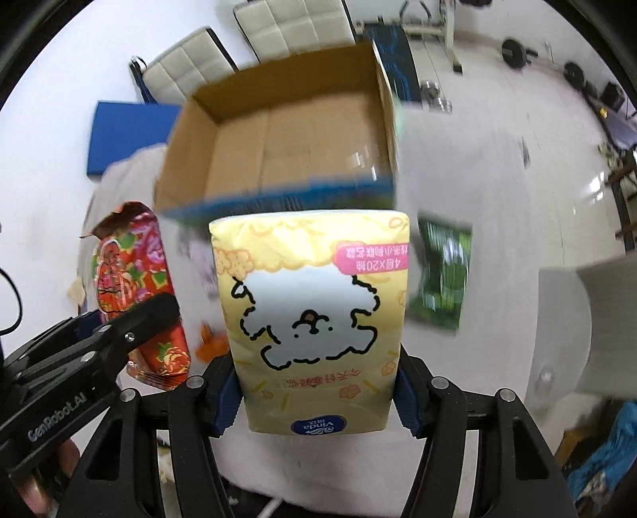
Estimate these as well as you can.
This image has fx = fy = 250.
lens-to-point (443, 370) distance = 24.9 centimeters
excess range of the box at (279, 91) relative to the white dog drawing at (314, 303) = 26.8 centimeters
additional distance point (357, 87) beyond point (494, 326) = 9.0 centimeters
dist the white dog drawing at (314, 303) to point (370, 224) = 3.0 centimeters
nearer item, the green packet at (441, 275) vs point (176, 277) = The green packet at (441, 275)
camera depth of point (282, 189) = 24.0 centimeters
